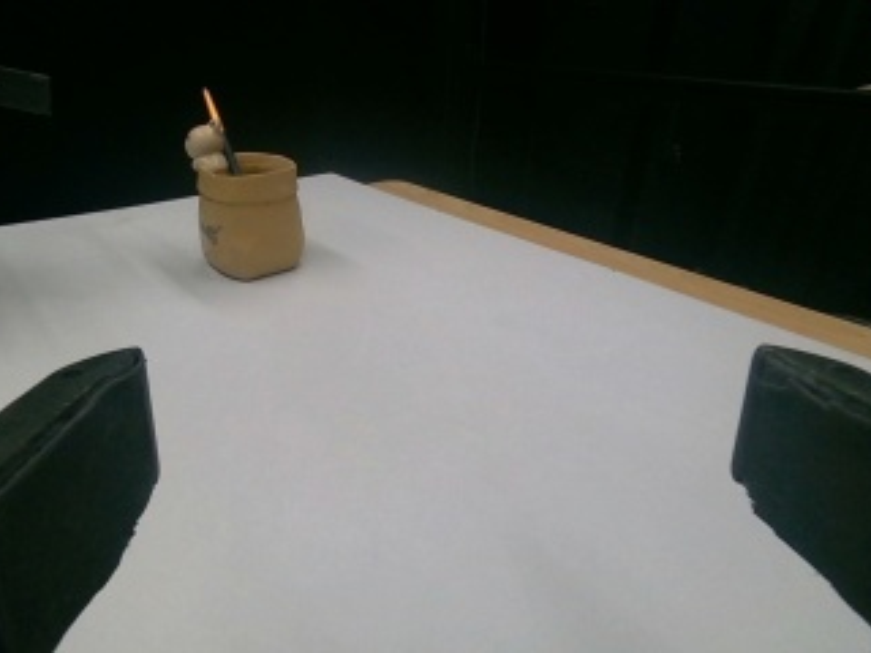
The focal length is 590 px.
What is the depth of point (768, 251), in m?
1.874
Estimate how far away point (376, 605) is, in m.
0.197
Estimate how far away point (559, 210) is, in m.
1.595
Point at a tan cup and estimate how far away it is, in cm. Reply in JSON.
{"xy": [246, 202], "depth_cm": 40.9}
